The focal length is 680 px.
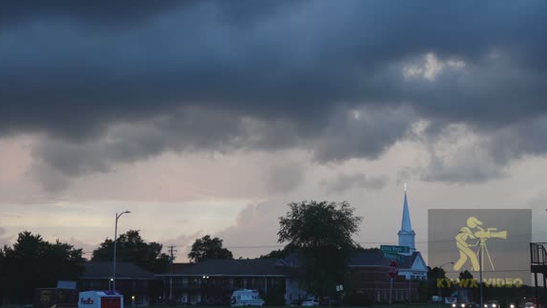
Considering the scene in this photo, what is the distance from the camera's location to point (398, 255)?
33858 millimetres

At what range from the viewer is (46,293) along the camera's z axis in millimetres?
23958

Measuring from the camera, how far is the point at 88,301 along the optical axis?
22552mm

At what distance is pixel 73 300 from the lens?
24200 mm

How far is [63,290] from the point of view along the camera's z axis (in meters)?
24.0

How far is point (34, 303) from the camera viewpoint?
78.3 feet

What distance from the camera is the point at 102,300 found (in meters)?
21.9

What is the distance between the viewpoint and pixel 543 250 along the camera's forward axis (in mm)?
39781
